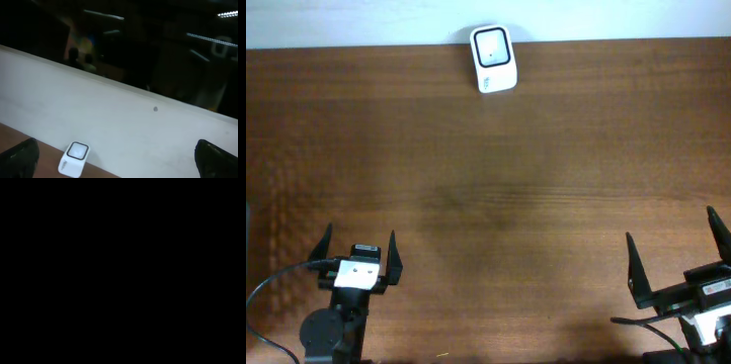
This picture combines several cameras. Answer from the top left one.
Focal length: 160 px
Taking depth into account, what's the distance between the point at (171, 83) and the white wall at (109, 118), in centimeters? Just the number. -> 29.9
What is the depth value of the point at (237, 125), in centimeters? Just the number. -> 58.5
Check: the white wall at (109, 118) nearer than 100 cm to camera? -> yes
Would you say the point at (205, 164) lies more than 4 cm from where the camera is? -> yes
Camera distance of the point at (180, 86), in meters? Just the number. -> 0.621
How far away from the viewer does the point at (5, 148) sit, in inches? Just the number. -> 25.2
